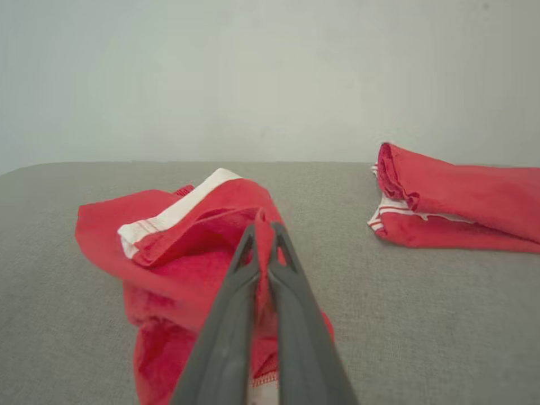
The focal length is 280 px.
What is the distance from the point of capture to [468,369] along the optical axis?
0.163 meters

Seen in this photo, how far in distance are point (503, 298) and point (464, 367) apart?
7.4 cm

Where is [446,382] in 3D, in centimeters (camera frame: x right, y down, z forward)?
(11.1, 11.3, 15.9)

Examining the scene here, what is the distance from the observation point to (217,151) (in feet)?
2.178

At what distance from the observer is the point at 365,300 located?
0.211 m

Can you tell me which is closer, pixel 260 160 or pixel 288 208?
pixel 288 208

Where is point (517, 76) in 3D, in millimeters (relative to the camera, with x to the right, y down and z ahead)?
(414, -212, 448)

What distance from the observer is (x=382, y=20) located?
466 mm

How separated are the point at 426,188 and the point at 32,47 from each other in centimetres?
88.0

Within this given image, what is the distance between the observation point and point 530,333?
0.176m

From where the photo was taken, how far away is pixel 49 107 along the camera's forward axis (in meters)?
0.725

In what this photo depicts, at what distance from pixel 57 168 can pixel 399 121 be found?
684 mm

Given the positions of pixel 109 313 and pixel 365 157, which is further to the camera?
pixel 365 157

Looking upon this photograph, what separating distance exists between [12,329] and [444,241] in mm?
395

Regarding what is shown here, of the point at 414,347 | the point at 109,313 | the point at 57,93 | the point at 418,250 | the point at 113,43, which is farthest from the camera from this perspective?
the point at 57,93

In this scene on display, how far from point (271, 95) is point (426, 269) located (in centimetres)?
45.6

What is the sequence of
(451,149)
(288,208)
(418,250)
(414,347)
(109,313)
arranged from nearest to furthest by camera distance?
(414,347), (109,313), (418,250), (288,208), (451,149)

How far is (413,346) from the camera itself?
17.9cm

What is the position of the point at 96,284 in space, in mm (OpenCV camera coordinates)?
(-165, 78, 256)

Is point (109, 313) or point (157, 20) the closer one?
point (109, 313)

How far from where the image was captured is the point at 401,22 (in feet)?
1.507

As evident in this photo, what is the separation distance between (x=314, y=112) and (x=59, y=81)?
621mm

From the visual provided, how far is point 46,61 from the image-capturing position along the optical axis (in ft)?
2.173
